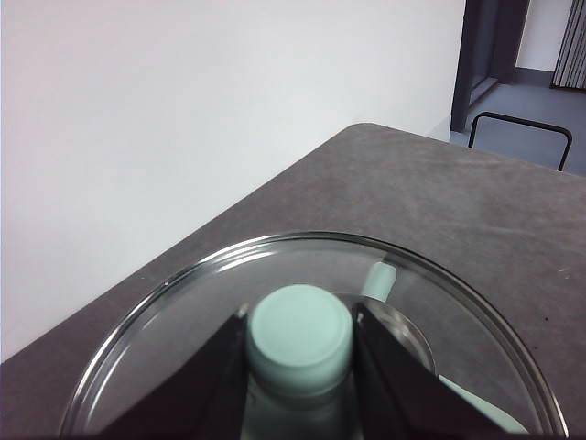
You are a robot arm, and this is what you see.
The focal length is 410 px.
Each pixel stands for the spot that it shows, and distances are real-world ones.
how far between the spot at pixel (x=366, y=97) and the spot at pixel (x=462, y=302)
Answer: It comes to 94.5 cm.
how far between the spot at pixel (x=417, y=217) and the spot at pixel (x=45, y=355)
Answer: It comes to 60.4 cm.
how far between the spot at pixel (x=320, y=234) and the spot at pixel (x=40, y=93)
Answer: It comes to 45.0 cm.
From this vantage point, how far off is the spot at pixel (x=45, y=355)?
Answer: The depth is 56.4 cm.
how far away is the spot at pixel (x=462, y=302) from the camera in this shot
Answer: Close to 16.2 cm.
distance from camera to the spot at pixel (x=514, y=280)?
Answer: Its depth is about 59.9 cm.
